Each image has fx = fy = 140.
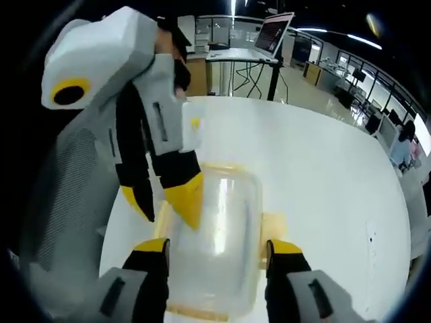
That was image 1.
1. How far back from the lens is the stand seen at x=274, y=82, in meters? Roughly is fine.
~0.60 m
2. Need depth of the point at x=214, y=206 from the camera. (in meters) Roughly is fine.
~0.23 m
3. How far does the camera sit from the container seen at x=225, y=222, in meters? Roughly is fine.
~0.21 m
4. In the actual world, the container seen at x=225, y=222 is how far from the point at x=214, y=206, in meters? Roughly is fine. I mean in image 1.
~0.03 m
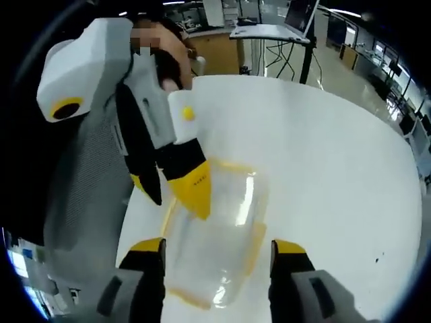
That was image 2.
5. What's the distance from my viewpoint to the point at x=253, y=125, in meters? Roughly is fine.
~0.29 m
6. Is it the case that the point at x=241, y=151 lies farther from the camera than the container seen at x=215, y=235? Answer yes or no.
yes
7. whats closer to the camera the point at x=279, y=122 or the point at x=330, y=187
the point at x=330, y=187
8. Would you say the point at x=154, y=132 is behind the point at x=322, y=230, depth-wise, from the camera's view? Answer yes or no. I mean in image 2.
no
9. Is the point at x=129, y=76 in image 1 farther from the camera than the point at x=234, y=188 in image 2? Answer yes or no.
no
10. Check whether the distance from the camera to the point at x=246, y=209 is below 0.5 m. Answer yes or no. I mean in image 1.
yes
